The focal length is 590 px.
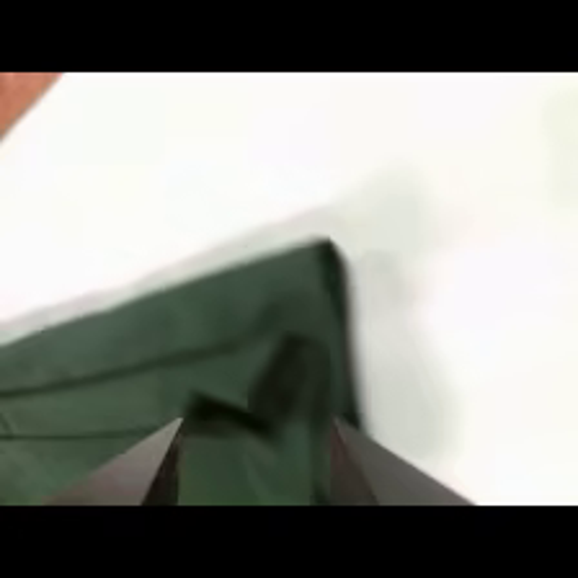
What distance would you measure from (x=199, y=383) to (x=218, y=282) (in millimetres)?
59

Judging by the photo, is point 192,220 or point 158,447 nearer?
point 158,447

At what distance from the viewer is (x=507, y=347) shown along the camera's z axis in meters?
0.206

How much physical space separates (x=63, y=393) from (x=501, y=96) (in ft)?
1.101

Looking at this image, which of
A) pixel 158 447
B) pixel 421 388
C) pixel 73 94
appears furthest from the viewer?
pixel 73 94

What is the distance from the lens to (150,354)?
0.348 meters

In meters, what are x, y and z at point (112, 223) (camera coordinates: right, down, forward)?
(-0.085, -0.060, 0.363)

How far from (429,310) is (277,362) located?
0.273 feet

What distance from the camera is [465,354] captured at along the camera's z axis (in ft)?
0.713

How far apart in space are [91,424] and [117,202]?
155mm

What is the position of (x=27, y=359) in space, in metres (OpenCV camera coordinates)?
(-0.170, 0.029, 0.449)

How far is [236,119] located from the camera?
0.276m

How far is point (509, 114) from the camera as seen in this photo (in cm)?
19.3

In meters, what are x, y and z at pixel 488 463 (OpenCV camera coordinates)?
(0.088, 0.052, 0.218)

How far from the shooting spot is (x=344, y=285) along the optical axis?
0.820 feet

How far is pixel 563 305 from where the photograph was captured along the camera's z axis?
19.1 centimetres

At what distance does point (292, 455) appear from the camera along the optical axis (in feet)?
0.936

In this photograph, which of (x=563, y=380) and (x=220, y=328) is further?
(x=220, y=328)

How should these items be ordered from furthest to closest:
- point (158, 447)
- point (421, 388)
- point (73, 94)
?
point (73, 94) → point (421, 388) → point (158, 447)

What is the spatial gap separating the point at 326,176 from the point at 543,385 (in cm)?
11.6

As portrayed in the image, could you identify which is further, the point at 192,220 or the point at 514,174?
the point at 192,220

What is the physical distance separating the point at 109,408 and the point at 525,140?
29.2 cm

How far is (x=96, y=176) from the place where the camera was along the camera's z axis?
0.368 m
